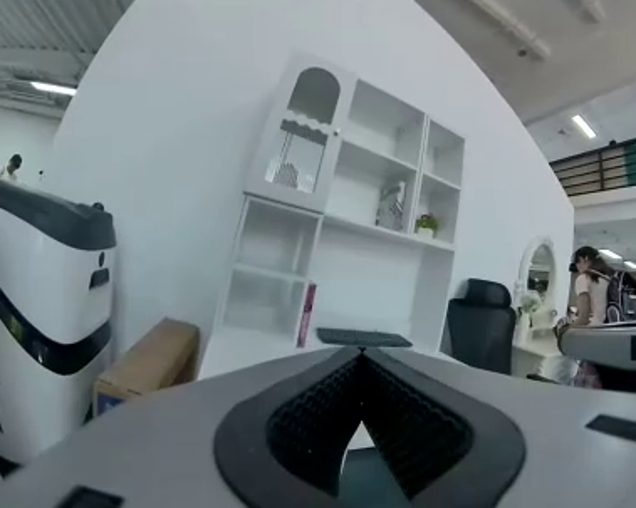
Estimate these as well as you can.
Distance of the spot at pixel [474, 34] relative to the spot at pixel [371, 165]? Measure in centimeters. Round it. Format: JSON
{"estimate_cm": 602}
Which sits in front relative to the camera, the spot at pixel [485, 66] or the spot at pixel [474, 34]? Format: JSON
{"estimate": "spot at pixel [474, 34]"}
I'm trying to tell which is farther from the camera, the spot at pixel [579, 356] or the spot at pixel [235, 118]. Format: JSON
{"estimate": "spot at pixel [235, 118]"}
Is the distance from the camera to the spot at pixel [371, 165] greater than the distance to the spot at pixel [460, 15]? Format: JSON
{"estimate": false}
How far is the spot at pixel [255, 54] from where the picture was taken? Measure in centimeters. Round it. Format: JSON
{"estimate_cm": 119}
